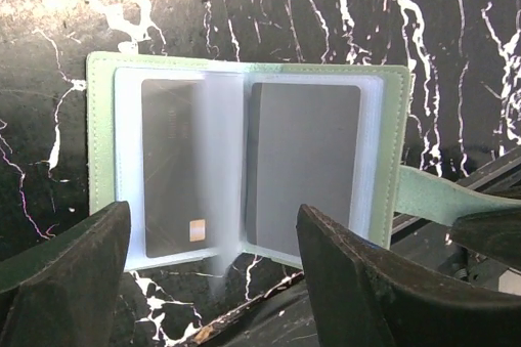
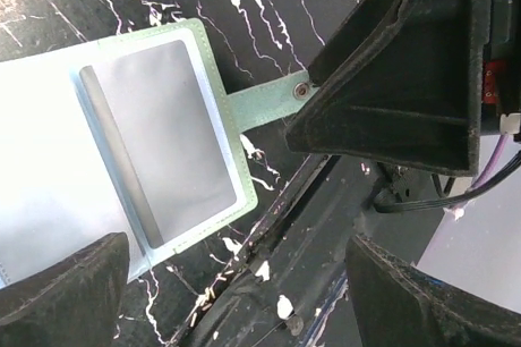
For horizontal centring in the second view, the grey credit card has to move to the right.
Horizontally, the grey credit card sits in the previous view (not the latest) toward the left.
